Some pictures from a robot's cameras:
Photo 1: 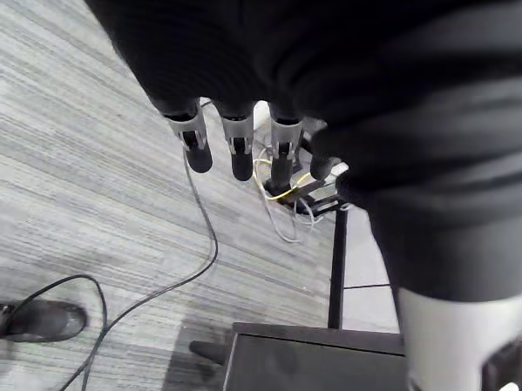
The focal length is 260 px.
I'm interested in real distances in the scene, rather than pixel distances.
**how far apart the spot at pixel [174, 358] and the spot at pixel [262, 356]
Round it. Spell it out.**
Thirty-two centimetres

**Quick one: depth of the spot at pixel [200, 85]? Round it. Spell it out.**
Eight centimetres

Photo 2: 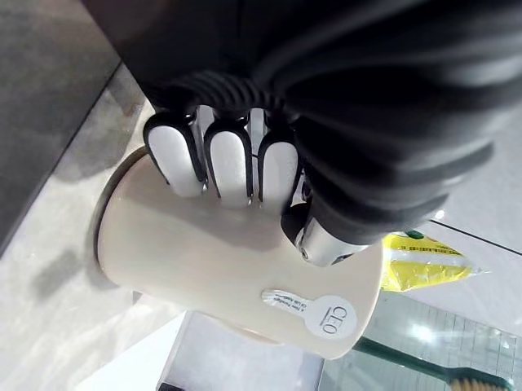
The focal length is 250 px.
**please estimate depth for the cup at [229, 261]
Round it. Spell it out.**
Thirteen centimetres

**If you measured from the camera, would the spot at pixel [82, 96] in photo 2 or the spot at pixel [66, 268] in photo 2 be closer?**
The spot at pixel [82, 96] in photo 2

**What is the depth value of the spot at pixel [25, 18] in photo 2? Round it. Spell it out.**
Seven centimetres

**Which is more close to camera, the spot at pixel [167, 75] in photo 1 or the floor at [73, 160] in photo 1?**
The spot at pixel [167, 75] in photo 1

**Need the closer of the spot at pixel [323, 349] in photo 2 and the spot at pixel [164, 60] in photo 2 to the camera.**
The spot at pixel [164, 60] in photo 2

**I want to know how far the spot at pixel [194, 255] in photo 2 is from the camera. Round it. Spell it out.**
Thirteen centimetres

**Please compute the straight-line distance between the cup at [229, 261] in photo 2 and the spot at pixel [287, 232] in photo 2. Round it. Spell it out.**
Four centimetres

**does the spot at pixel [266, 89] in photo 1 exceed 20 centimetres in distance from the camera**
No

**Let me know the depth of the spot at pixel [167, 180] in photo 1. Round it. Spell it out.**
Sixty-six centimetres

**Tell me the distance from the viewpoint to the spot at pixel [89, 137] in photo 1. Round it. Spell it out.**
Sixty centimetres

